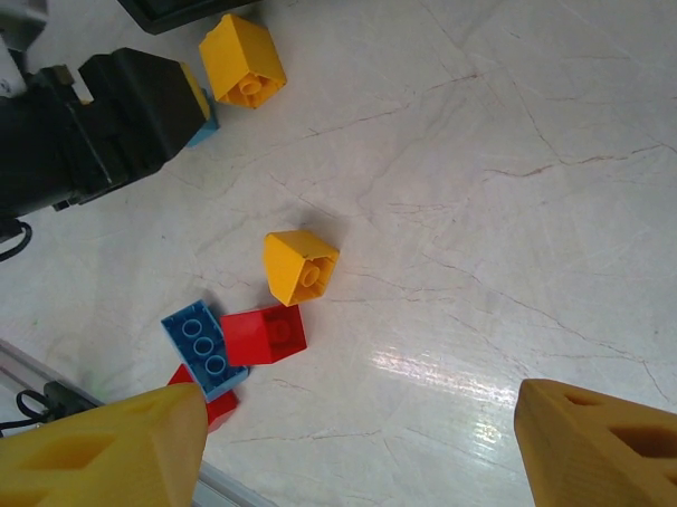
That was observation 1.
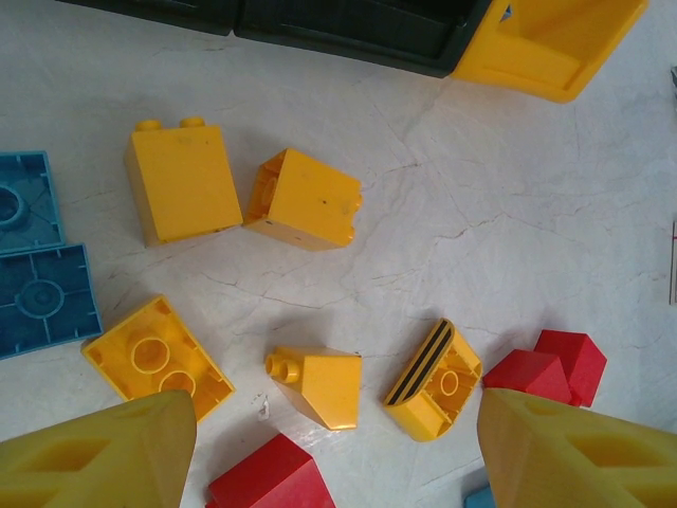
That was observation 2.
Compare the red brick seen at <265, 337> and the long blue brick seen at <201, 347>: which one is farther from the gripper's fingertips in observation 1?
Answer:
The long blue brick.
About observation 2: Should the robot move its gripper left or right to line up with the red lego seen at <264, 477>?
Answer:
Left.
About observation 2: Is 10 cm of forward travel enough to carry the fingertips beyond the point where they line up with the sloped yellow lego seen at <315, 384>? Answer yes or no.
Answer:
Yes.
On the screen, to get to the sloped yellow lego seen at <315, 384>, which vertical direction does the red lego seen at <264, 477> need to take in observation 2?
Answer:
Up.
